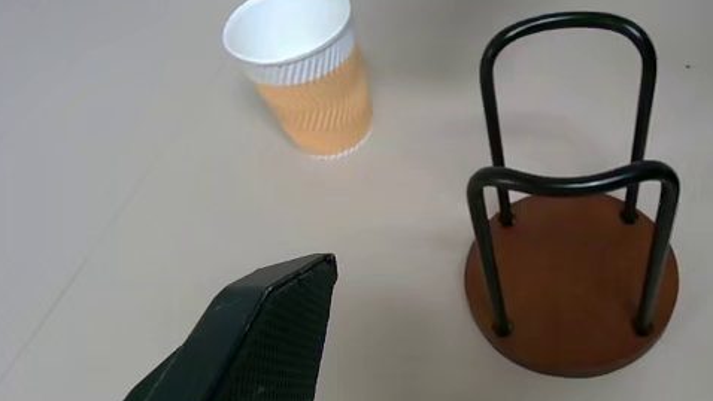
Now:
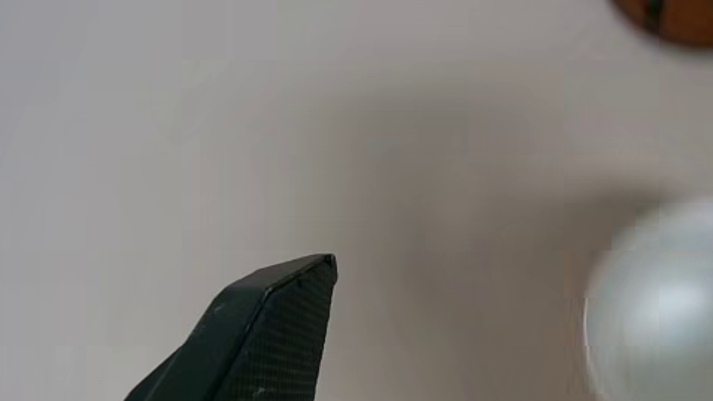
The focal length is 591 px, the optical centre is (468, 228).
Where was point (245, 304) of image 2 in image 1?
on the gripper
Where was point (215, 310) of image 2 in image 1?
on the gripper
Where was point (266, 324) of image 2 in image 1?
on the gripper
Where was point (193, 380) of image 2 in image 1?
on the gripper
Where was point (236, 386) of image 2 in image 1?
on the gripper
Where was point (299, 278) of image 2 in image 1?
on the gripper
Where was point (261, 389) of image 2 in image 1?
on the gripper
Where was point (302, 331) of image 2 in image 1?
on the gripper
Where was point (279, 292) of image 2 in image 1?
on the gripper
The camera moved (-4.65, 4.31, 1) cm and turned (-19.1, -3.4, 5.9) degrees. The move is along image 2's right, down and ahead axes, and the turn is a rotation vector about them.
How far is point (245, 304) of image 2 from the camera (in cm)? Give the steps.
Same point in image 1: it moves with the camera, so can't triangulate
Estimated depth: about 7.4 cm
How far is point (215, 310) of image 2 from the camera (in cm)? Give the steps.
Same point in image 1: it moves with the camera, so can't triangulate
Estimated depth: about 7.4 cm
